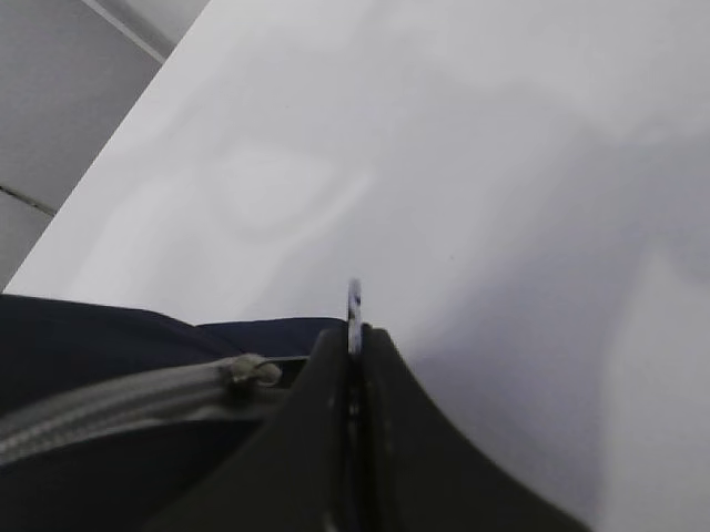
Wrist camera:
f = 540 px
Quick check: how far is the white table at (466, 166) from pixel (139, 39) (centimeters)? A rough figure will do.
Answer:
95 centimeters
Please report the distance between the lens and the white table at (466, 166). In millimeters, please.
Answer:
321 millimeters
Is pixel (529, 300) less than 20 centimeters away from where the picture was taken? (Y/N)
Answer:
N
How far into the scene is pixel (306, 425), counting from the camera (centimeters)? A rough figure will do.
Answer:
8 centimeters
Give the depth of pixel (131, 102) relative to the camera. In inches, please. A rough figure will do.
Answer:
42 inches
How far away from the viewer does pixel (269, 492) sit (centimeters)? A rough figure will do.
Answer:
6 centimeters
